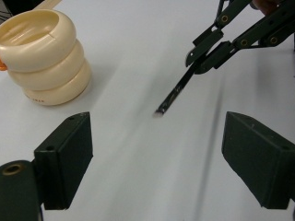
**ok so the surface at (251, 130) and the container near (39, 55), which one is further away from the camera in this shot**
The container near (39, 55), by depth.

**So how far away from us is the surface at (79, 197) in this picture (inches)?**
Somewhere near 8.2 in.

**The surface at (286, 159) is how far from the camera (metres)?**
0.068 m, roughly.

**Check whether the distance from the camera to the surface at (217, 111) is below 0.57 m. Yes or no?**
yes

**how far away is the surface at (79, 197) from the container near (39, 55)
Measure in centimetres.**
I get 16.0 cm.

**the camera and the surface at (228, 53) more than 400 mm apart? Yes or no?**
no

